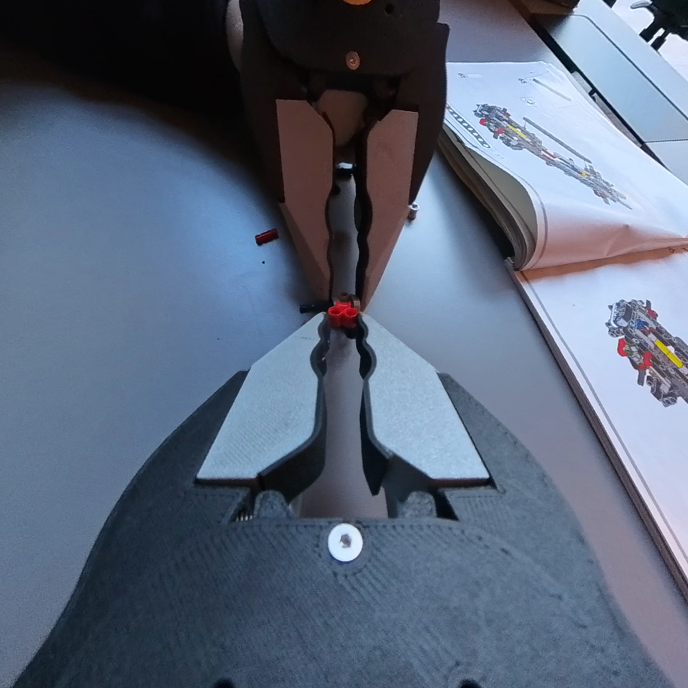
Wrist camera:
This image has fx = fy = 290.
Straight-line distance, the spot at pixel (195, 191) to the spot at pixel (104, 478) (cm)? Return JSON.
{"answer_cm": 18.5}
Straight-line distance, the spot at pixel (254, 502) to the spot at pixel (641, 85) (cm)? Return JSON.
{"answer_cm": 59.2}
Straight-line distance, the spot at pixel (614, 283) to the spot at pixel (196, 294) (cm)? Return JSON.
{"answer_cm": 29.4}
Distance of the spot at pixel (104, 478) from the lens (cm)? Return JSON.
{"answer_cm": 13.4}
